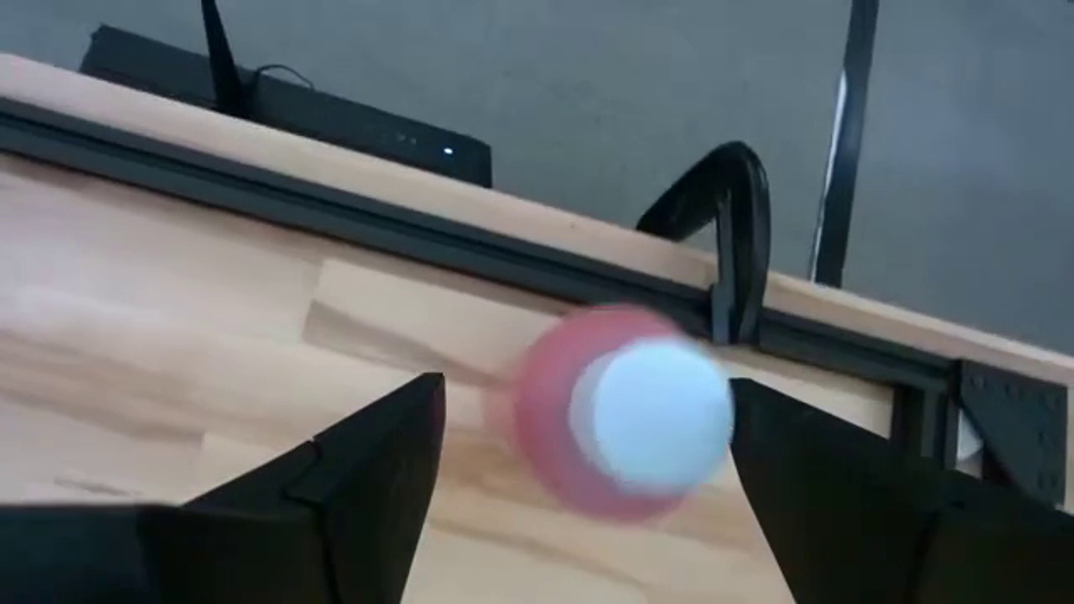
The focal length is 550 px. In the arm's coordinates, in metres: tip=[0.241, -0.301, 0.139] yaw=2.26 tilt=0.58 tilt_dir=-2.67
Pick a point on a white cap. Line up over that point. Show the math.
White cap: pixel (663, 411)
Going straight down, the gripper lands at: (589, 395)
Error right in the image ~ 0.014 m
Error up in the image ~ -0.002 m
Image right, in the arm's axes = (cos(yaw), sin(yaw)) = (cos(2.26), sin(2.26)) = (-0.636, 0.772)
Image up, in the arm's axes = (-sin(yaw), cos(yaw)) = (-0.772, -0.636)
Move = error right * image right + error up * image up = 0.014 * (-0.636, 0.772) + (-0.002) * (-0.772, -0.636) = (-0.007, 0.012) m
Target = tip + move = (0.241, -0.301) + (-0.007, 0.012) = (0.234, -0.289) m
Distance to move = sqrt((-0.007)**2 + 0.012**2) = 0.014 m
Already lined up (within 0.02 m)? 0.014 < 0.02, so yes
